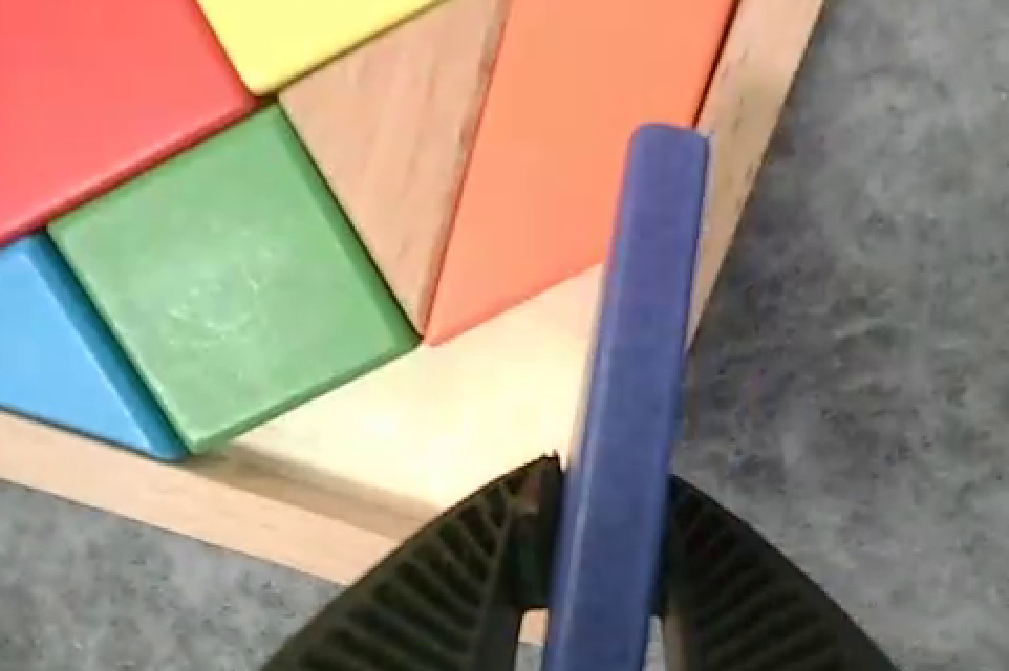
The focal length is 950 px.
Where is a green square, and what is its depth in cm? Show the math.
Position in the image: (231, 277)
Edges: (162, 165), (302, 401)
Span in pixels = √((302 - 162)² + (401 - 165)²) = 274 px
Physical span ≈ 3.6 cm
Depth = focal length × physical span / span in pixels = 950 × 3.6 / 274 = 12.5 cm
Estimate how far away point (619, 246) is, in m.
0.108
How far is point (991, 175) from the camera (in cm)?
13.2
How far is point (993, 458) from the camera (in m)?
0.142
